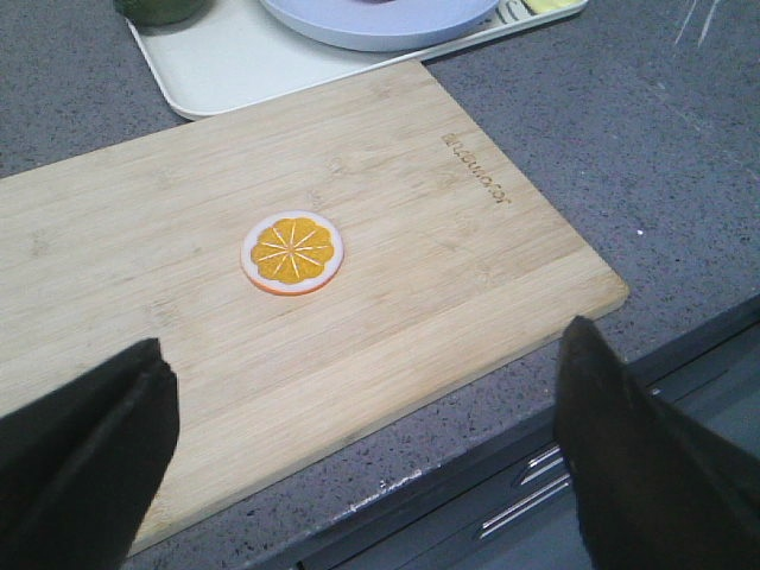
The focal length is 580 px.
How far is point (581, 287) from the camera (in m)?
0.324
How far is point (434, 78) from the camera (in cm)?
42.8
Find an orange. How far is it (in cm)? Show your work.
Position in the image: (291, 254)
Edge pixels: (241, 252), (342, 252)
Span in the image = 342 - 241 = 101 px
True span ~ 5.7 cm
Depth = focal length * true span / span in the image = 580 * 5.7 / 101 = 32.7 cm
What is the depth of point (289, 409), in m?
0.278
